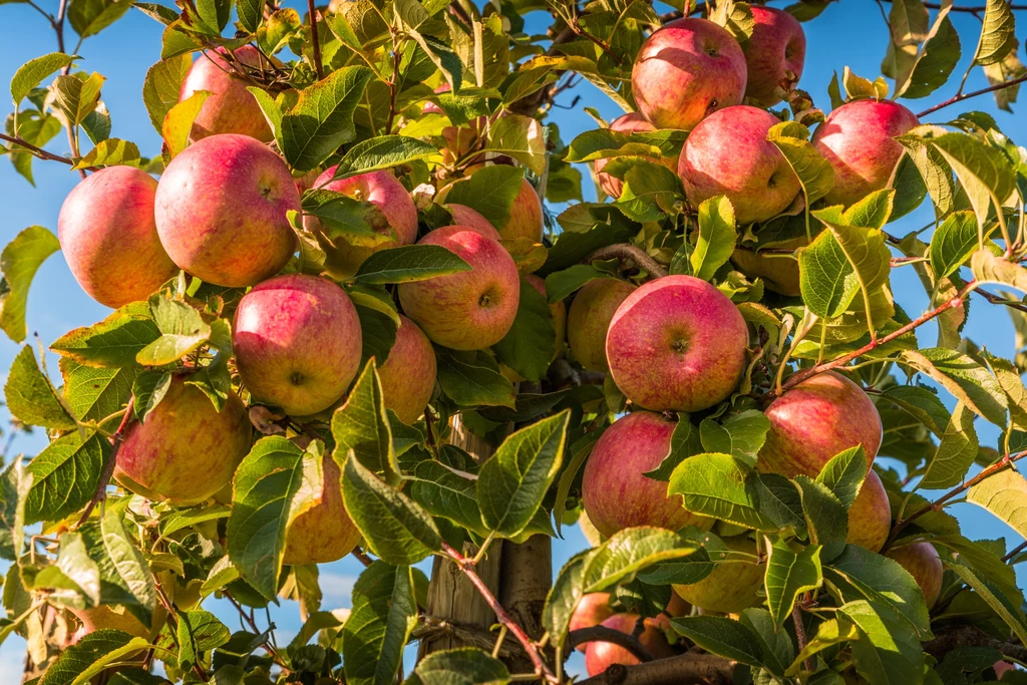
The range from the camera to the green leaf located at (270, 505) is 0.666 metres.
